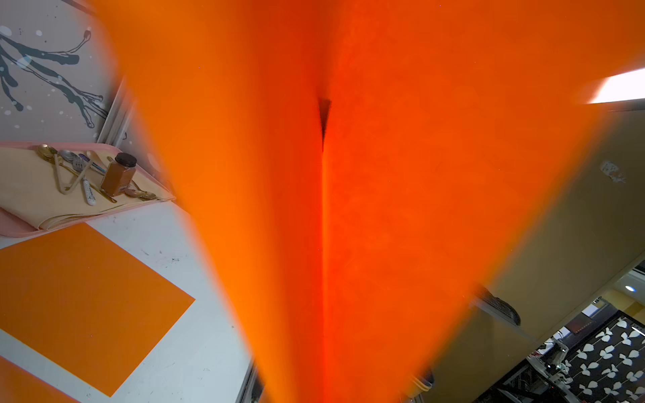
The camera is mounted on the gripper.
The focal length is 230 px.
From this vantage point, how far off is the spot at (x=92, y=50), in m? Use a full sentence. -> The spot at (x=92, y=50) has a depth from the camera of 0.599 meters.
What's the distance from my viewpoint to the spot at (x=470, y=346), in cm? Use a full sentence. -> From the lens, the spot at (x=470, y=346) is about 91.3 centimeters away.
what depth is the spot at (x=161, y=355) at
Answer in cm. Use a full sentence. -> Along the camera's viewing axis, the spot at (x=161, y=355) is 40.6 centimeters out.
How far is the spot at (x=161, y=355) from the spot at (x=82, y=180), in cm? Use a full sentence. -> In the real scene, the spot at (x=161, y=355) and the spot at (x=82, y=180) are separated by 47.0 centimeters, point to point.
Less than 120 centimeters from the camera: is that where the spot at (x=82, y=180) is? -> Yes.
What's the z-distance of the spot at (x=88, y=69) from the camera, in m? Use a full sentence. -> From the lens, the spot at (x=88, y=69) is about 0.617 meters away.
